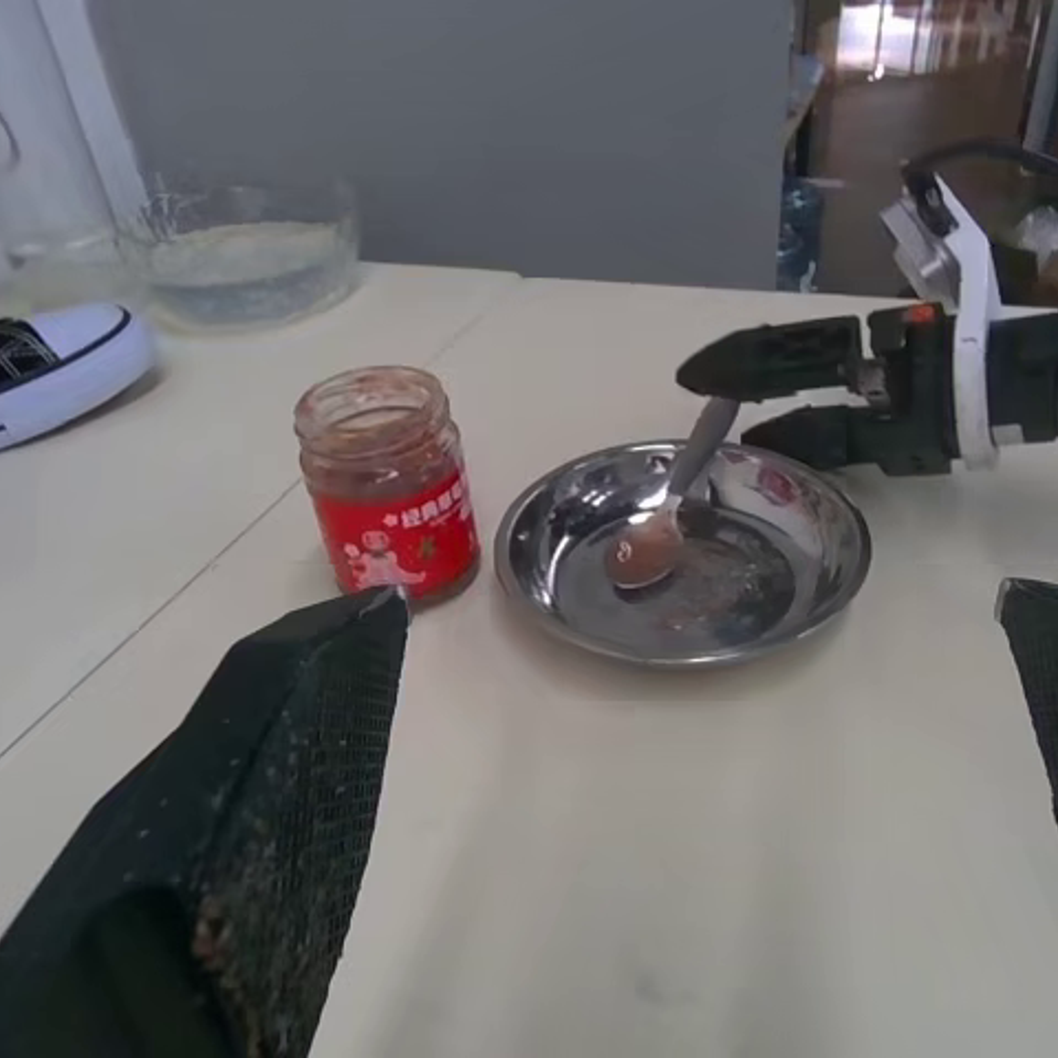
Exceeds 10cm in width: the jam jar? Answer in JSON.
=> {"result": false}
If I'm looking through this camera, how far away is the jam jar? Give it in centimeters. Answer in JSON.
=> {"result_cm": 29.5}
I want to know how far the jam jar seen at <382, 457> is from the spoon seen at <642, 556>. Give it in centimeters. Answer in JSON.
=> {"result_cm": 10.5}
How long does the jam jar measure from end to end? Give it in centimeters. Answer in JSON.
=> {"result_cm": 8.5}
